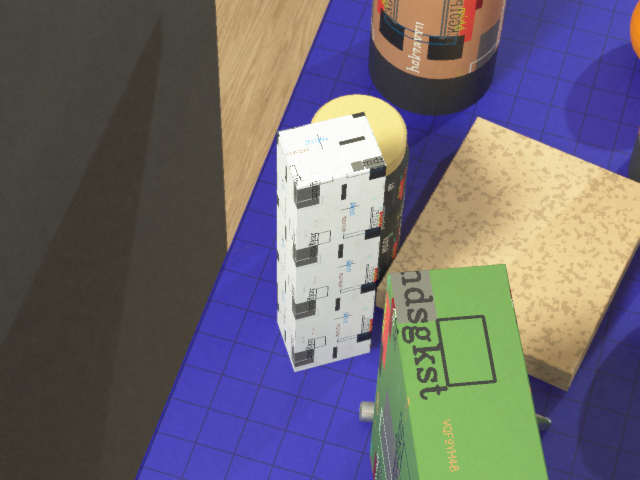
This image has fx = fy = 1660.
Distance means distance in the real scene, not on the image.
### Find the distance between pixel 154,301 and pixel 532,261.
68 cm.

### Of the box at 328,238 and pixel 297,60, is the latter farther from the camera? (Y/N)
Y.

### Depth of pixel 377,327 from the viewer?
104 cm.

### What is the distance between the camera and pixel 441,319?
81 cm.

